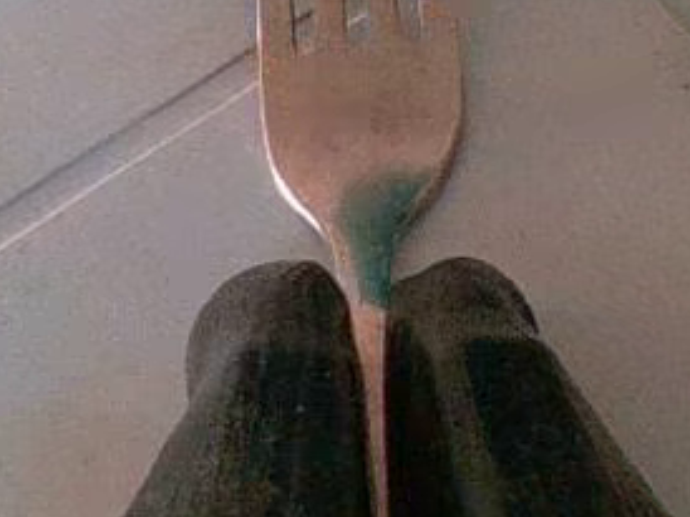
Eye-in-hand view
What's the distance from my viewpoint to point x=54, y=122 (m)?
Approximately 0.119 m.
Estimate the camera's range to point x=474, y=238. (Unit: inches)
The depth is 4.3 in.
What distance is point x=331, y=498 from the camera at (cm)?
Looks like 6.8 cm.
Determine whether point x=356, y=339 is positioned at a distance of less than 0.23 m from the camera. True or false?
true
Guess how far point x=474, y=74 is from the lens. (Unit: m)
About 0.117 m from the camera.
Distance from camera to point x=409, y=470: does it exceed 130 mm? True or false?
false
